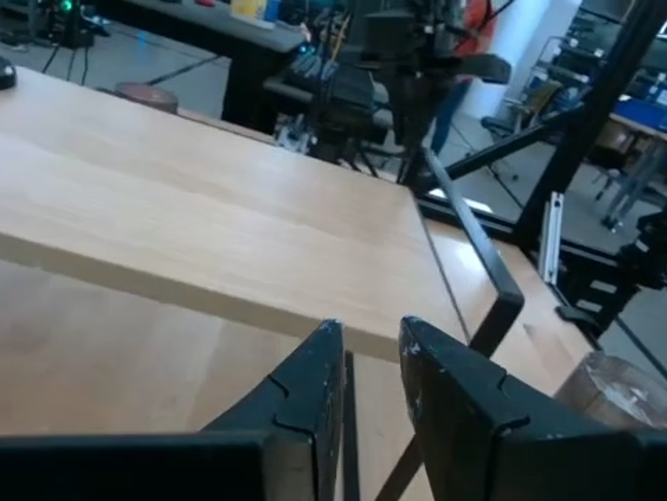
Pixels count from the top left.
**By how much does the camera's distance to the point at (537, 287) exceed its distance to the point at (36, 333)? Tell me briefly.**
The point at (537, 287) sits 34.3 cm further back.

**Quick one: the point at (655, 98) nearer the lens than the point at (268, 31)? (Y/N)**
N

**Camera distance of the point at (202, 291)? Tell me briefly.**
16.7 cm or so.

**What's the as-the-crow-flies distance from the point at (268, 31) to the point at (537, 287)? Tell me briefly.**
Estimated: 84.9 cm.

